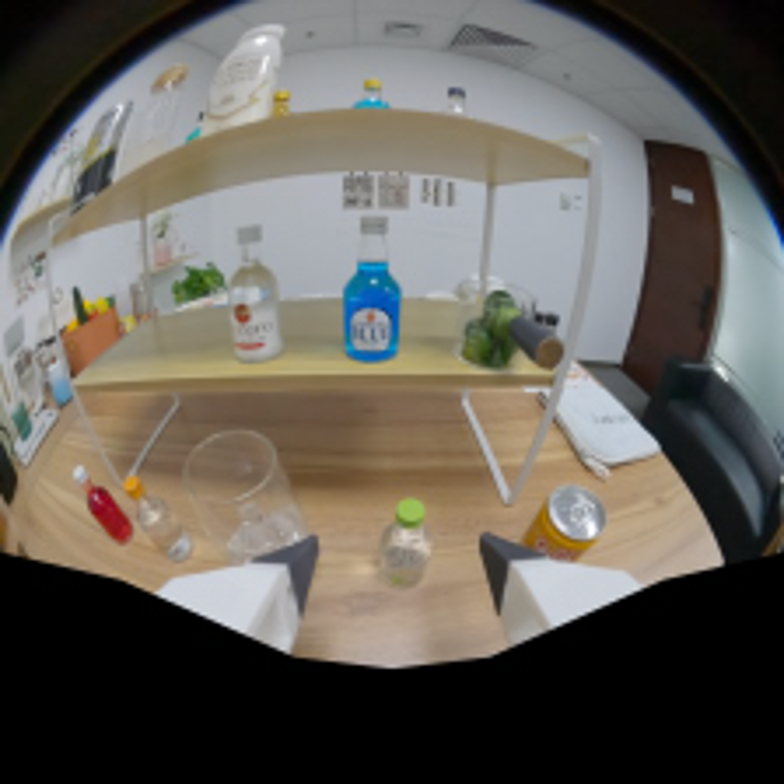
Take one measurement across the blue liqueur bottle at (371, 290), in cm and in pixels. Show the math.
Actual size: about 3.2 cm
Edge pixels: (348, 290), (397, 290)
Apparent size = 397 - 348 = 49 px
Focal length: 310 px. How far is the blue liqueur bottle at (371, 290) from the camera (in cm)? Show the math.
Depth = focal length * actual size / apparent size = 310 * 3.2 / 49 = 20.2 cm
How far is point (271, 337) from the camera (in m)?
0.20
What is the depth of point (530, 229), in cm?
175.7
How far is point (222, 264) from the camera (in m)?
1.72
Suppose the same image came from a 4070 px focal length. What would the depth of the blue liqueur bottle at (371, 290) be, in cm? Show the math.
Depth = focal length * actual size / apparent size = 4070 * 3.2 / 49 = 265.8 cm
